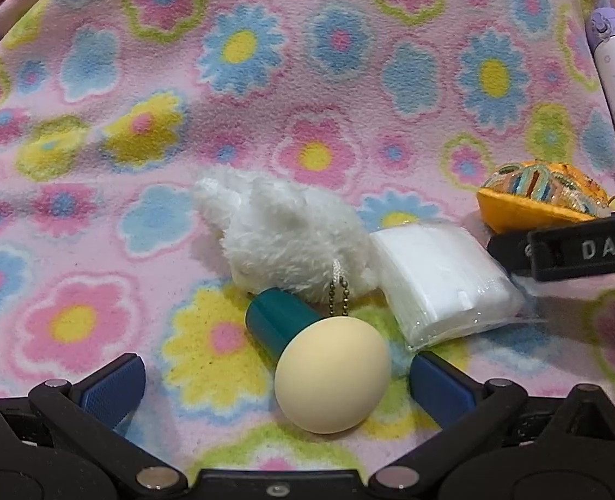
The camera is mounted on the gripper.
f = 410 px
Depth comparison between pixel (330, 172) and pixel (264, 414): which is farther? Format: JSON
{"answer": "pixel (330, 172)"}
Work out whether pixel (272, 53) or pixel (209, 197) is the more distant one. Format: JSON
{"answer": "pixel (272, 53)"}
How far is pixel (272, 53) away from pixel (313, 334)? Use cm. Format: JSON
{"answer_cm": 20.9}
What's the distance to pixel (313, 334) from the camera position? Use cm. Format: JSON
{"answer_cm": 11.8}
